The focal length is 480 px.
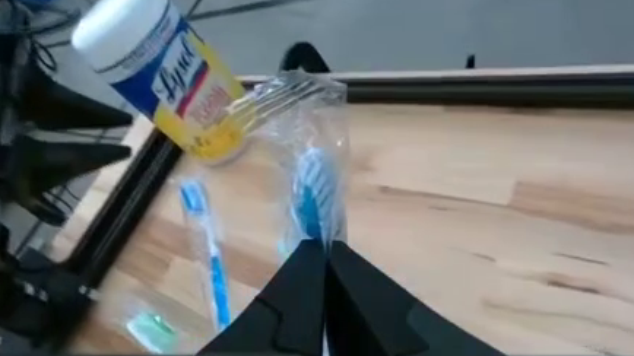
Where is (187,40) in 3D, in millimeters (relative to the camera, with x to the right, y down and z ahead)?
(-138, -147, 493)

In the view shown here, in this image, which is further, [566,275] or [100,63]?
[100,63]

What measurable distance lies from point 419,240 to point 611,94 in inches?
7.08

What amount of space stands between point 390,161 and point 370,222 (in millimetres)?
66

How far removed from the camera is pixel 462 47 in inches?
71.15

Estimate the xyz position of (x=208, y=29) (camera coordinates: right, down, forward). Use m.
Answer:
(-0.726, -0.985, 3.092)

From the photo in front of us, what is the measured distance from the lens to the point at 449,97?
0.454 metres

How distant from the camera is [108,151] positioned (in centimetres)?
31.8

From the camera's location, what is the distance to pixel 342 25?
7.556ft

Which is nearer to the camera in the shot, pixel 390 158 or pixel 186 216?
pixel 390 158

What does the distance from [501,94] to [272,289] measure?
15.32 inches

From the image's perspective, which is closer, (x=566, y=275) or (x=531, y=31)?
(x=566, y=275)

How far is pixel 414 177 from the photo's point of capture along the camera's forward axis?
1.423 ft

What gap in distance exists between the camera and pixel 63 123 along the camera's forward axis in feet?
1.080

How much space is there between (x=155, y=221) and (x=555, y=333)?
45.8cm

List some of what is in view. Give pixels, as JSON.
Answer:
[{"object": "wrapped blue toothbrush", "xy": [313, 191]}]

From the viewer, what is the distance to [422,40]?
1945mm

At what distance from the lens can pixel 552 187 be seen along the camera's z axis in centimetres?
36.6
